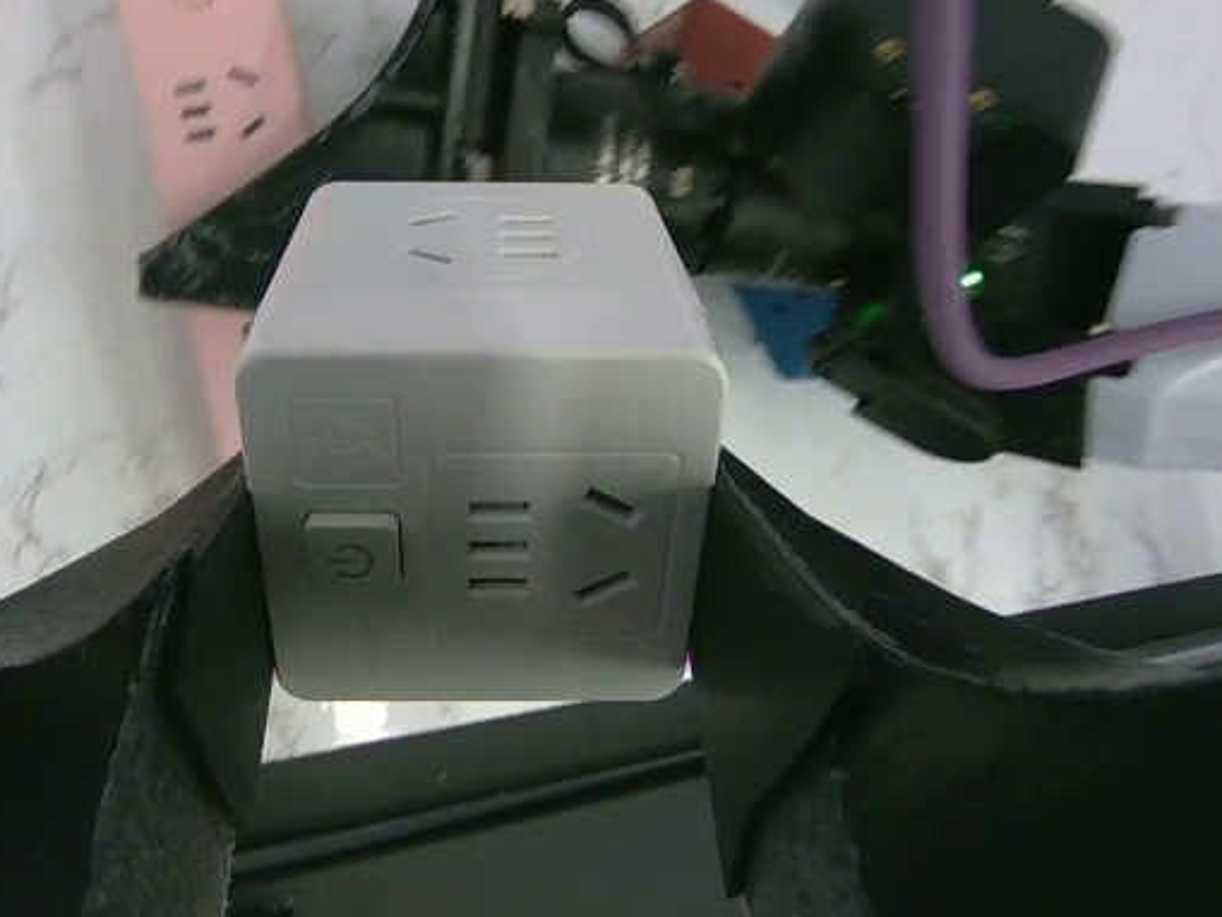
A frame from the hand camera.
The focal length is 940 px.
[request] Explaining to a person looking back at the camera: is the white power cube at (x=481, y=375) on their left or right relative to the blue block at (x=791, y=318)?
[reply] Right
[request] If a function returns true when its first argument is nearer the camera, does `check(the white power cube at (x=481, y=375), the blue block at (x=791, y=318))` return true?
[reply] Yes
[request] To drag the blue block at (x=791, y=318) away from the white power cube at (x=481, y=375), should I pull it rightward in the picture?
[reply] Yes
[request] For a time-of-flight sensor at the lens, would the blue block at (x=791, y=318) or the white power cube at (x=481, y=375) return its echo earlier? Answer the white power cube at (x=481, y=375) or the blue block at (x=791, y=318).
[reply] The white power cube
